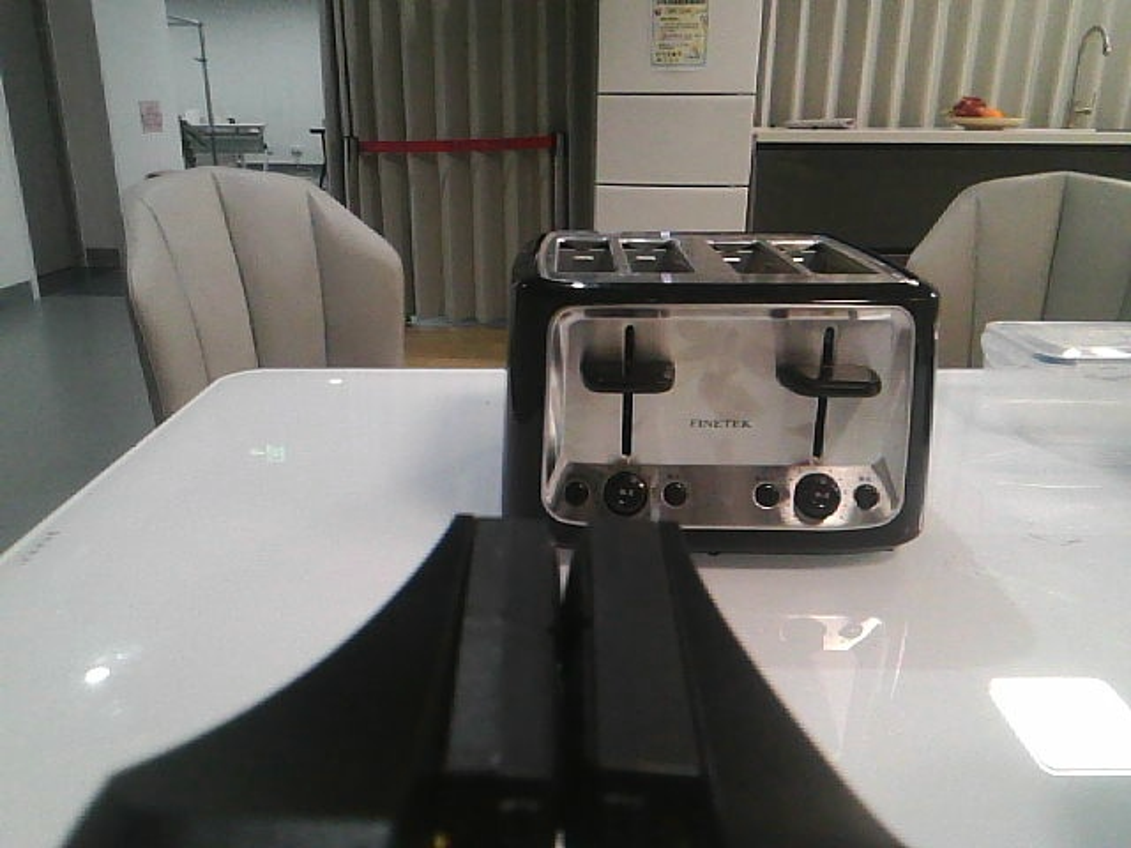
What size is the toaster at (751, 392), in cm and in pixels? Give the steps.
Real size ≈ 24.6 cm
Edges: (510, 383), (930, 399)
Apparent size = √((930 - 510)² + (399 - 383)²) = 420 px
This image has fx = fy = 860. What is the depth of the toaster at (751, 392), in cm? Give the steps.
Depth = focal length × real size / apparent size = 860 × 24.6 / 420 = 50.4 cm
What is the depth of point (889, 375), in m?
0.502
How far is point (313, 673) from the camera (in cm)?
7.8
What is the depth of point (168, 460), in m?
0.686
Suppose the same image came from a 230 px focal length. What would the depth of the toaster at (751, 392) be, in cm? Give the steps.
Depth = focal length × real size / apparent size = 230 × 24.6 / 420 = 13.5 cm
